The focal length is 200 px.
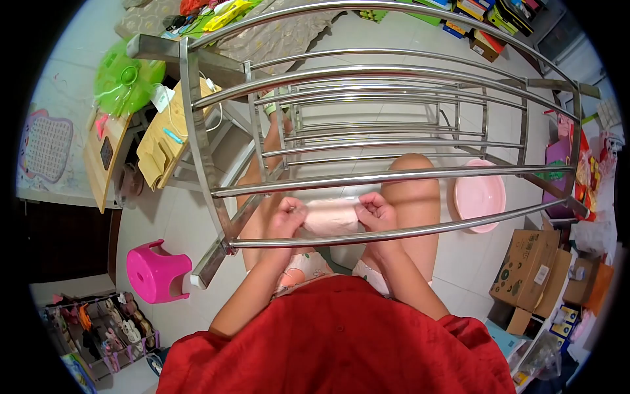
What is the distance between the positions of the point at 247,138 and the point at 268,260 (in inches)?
27.16

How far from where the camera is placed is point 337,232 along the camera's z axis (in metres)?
0.345

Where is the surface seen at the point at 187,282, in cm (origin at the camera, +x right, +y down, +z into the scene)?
(-78.4, 48.6, 87.8)

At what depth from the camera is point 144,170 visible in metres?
0.420

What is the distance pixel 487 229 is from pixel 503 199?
0.177 m

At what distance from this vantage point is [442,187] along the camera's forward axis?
32.75 inches

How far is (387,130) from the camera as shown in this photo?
68.7 cm

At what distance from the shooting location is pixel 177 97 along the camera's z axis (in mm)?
454

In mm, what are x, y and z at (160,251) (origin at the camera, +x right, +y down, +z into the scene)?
(-953, 316, 852)

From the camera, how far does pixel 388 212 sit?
325 mm

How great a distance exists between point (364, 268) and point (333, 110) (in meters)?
0.836

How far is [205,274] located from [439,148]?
37.86 inches

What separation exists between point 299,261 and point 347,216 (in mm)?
192

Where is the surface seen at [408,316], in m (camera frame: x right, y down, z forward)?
(0.118, 0.169, 0.232)

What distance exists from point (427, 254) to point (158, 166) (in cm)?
69.8

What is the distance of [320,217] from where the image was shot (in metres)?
0.330

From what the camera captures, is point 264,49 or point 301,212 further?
point 264,49

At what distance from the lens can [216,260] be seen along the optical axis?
0.184 meters

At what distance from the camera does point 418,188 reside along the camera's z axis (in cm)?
33.6
